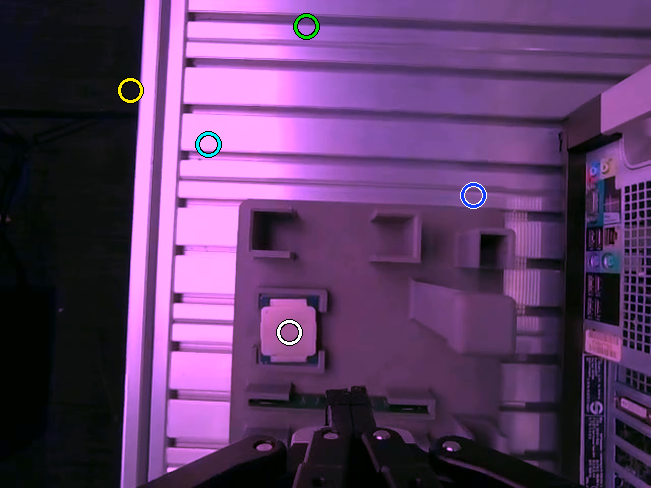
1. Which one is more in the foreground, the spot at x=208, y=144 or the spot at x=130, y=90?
spot at x=208, y=144
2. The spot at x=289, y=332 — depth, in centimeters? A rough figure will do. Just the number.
31
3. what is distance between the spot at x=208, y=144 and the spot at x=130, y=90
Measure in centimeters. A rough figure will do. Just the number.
104
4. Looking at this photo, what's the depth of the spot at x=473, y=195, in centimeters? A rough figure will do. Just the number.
34
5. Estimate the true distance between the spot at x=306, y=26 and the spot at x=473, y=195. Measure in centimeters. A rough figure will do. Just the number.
20
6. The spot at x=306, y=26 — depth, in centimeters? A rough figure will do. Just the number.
34
